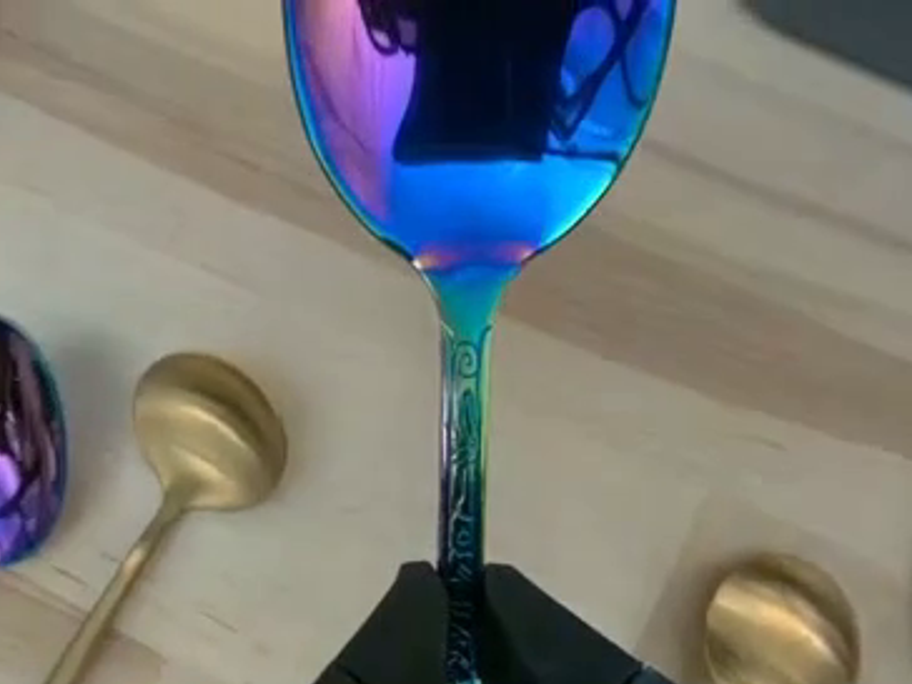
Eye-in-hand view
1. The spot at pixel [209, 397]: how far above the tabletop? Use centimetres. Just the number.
2.0
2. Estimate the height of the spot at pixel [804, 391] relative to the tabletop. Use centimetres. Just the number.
0.0
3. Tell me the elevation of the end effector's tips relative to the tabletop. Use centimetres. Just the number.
8.7
